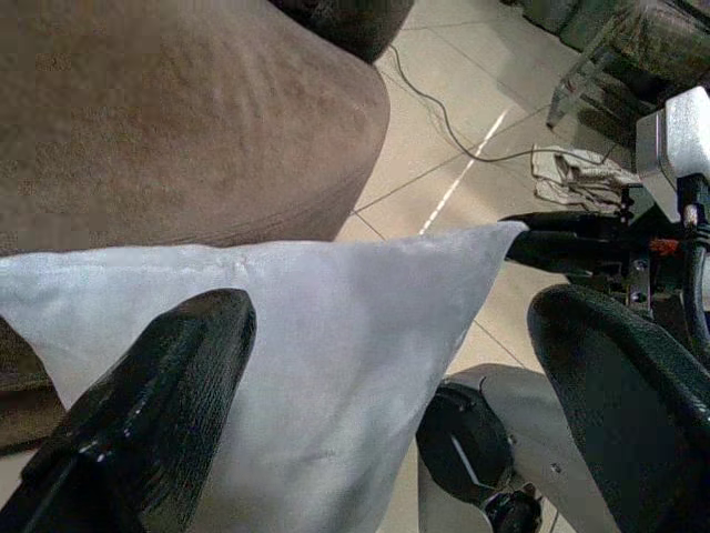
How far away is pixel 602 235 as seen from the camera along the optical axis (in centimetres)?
22.7

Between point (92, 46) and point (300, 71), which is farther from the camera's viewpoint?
point (300, 71)

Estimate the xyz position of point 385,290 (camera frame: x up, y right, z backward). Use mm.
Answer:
(-12, 13, -239)

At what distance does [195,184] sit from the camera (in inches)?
10.20

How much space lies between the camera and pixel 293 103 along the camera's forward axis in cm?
34.0

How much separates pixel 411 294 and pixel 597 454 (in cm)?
16.6

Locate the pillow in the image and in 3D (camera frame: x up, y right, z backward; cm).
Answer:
[310, 333], at (-3.2, -2.4, -22.1)

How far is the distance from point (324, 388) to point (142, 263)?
0.115 metres

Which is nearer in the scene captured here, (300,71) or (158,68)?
(158,68)

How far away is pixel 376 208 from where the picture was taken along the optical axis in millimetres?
925

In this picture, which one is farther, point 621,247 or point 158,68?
point 158,68

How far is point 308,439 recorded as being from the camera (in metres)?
0.250

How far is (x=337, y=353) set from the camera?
0.226 meters

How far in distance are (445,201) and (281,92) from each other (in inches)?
29.23

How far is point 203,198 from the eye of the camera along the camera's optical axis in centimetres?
26.1

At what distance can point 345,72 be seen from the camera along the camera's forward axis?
41.9 cm

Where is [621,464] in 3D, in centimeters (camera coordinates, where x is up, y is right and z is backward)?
(-3.2, 4.2, -7.3)

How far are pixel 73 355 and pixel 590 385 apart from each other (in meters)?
0.193
